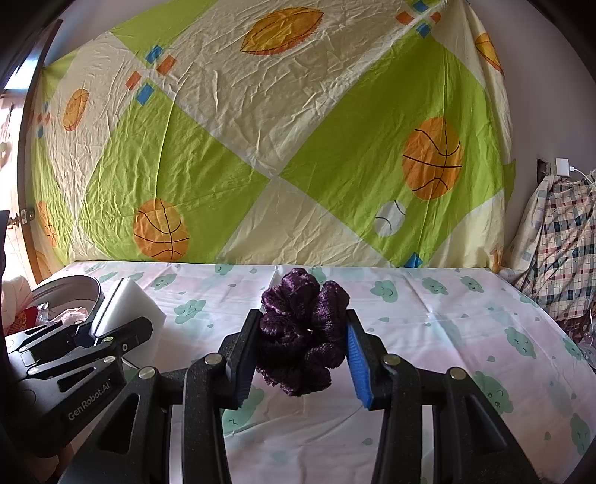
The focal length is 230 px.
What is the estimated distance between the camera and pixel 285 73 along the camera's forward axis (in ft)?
0.948

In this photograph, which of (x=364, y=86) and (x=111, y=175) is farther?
(x=111, y=175)

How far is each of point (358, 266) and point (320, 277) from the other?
0.088 meters

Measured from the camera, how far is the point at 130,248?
427mm

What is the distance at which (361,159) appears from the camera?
1.192 feet

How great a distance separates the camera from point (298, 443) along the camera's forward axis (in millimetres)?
132

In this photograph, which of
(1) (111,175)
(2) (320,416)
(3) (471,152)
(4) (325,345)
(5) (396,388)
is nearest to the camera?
(5) (396,388)

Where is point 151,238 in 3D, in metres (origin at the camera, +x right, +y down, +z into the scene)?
(-0.320, -0.038, 0.413)

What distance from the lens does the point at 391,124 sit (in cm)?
33.2

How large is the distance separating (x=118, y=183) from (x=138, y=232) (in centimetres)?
12.0

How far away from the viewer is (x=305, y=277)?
115mm

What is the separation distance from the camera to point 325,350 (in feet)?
0.329

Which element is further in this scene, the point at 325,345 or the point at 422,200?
the point at 422,200

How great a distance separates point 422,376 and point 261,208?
37.5 centimetres

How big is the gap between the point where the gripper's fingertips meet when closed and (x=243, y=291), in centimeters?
24.7

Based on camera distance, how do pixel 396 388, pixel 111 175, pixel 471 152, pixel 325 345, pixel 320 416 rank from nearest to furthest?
pixel 396 388
pixel 325 345
pixel 320 416
pixel 471 152
pixel 111 175

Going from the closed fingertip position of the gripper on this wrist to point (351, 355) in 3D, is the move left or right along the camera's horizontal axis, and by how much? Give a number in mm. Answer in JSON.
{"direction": "right", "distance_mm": 22}

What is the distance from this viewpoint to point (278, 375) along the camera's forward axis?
101mm

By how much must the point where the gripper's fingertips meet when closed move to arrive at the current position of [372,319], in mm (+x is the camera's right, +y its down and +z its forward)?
(93, 46, 152)

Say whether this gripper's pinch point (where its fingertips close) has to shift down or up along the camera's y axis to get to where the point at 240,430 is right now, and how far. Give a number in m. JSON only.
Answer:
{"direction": "down", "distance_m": 0.102}

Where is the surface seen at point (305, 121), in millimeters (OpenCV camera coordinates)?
(7, -218, 324)

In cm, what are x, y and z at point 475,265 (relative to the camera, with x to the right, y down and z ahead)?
(39.0, 2.0, 40.0)

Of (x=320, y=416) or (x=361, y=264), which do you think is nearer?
(x=320, y=416)

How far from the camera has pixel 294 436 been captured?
0.138m

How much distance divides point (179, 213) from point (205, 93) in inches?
9.16

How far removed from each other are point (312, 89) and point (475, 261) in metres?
0.474
